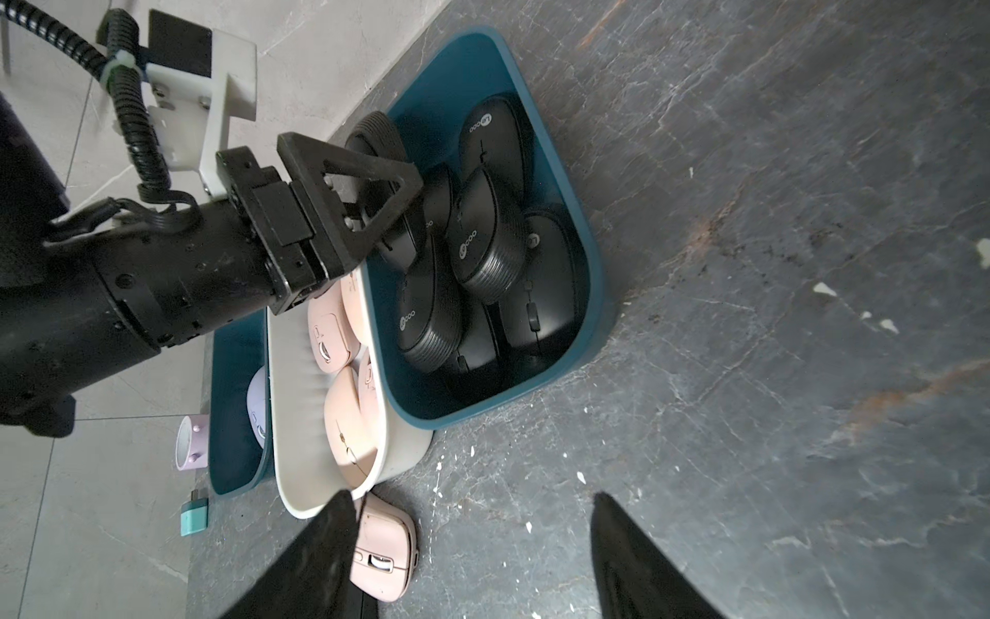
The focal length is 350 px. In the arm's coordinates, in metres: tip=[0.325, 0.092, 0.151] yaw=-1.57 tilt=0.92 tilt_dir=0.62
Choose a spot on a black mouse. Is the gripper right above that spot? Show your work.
Black mouse: at (496, 132)
Spot straight below the gripper: (624, 452)
Error right in the image ≈ -0.061 m
Error up in the image ≈ 0.208 m
Image right, in the arm's axes = (cos(yaw), sin(yaw)) = (cos(-1.57), sin(-1.57)) = (0.001, -1.000)
Image up, in the arm's axes = (-sin(yaw), cos(yaw)) = (1.000, 0.001)
Move = error right × image right + error up × image up = -0.061 × (0.001, -1.000) + 0.208 × (1.000, 0.001) = (0.208, 0.061) m
New position = tip + move = (0.325, 0.092) + (0.208, 0.061) = (0.533, 0.153) m
Length of the move = √(0.208² + 0.061²) = 0.217 m
Lined up (within 0.02 m)? 0.217 ≥ 0.02, so no
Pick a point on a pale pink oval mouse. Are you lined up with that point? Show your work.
Pale pink oval mouse: at (335, 342)
Spot straight below the gripper: (624, 452)
Error right in the image ≈ -0.266 m
Error up in the image ≈ 0.080 m
Image right, in the arm's axes = (cos(yaw), sin(yaw)) = (cos(-1.57), sin(-1.57)) = (0.001, -1.000)
Image up, in the arm's axes = (-sin(yaw), cos(yaw)) = (1.000, 0.001)
Move = error right × image right + error up × image up = -0.266 × (0.001, -1.000) + 0.080 × (1.000, 0.001) = (0.080, 0.266) m
New position = tip + move = (0.325, 0.092) + (0.080, 0.266) = (0.405, 0.358) m
Length of the move = √(0.080² + 0.266²) = 0.278 m
Lined up (within 0.02 m)? 0.278 ≥ 0.02, so no
